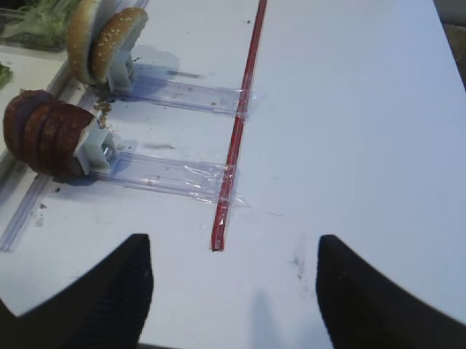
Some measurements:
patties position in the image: column 47, row 134
